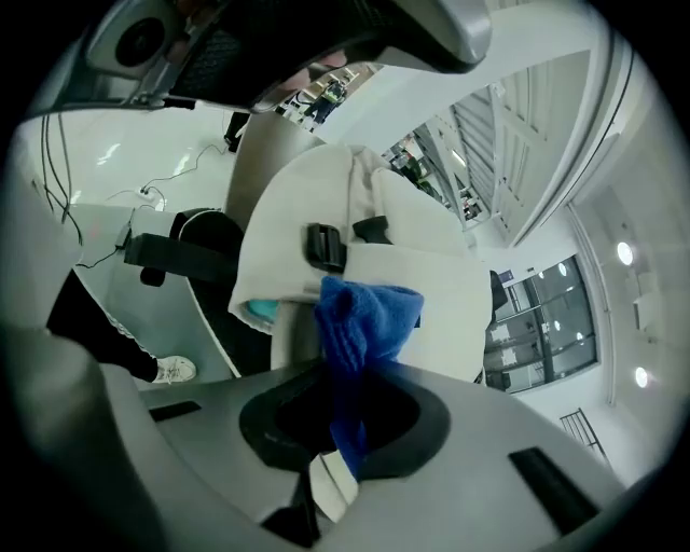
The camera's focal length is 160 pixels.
Pick the nearer of the cloth @ (362, 313) and the backpack @ (410, 258). Return JSON. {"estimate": "cloth"}
In this picture, how far from the camera is point (334, 254) (inches)? Roughly is fine. Return JSON. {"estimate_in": 4}
Looking at this photo, what's the depth of point (314, 138) (inches)? Roughly is fine. Return JSON. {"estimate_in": 15}
depth of point (392, 319)
Give it in inches. Roughly is fine. Return JSON. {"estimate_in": 4}
Would you say point (280, 211) lies more than 6 inches from where the camera is? Return JSON. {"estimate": false}
